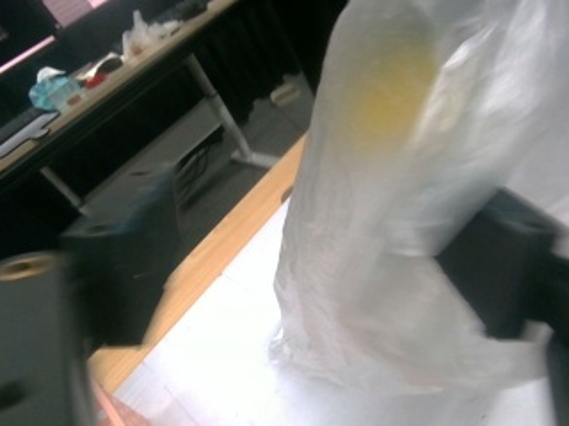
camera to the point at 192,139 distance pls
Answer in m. Roughly 1.803 m.
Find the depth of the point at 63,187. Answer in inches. I'd say 56.2 in.
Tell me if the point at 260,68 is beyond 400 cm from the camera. no
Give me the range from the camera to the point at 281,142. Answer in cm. That's 185.9 cm.
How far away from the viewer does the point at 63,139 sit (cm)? About 94.5 cm.
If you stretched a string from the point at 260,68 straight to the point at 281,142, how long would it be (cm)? About 58.1 cm, straight-line.
